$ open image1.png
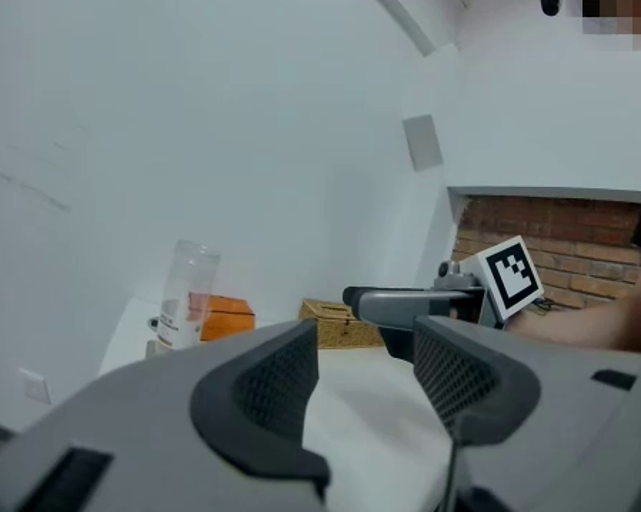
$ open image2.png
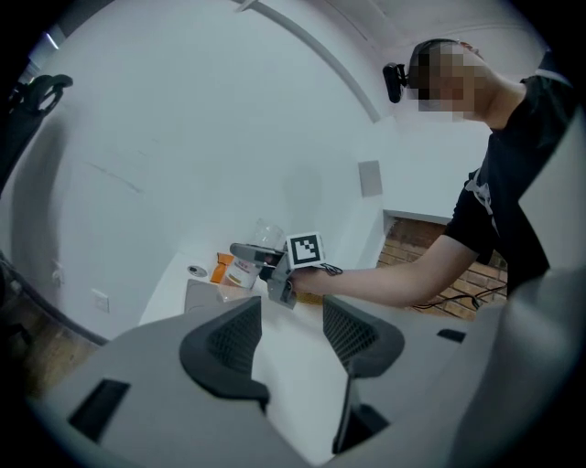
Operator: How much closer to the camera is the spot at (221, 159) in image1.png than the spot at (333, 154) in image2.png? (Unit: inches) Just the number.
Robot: 7.1
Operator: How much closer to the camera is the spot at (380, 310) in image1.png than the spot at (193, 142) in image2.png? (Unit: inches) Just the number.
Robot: 7.9
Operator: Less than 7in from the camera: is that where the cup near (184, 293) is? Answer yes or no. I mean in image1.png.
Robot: No.
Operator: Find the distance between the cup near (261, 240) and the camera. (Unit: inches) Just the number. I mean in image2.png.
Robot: 11.8
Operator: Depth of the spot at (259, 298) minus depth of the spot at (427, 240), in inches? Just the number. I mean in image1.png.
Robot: -4.5
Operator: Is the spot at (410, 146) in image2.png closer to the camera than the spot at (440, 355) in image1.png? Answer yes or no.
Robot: No.
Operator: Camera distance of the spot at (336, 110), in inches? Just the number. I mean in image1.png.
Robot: 22.9
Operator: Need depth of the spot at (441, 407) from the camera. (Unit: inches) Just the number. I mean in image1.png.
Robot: 2.9
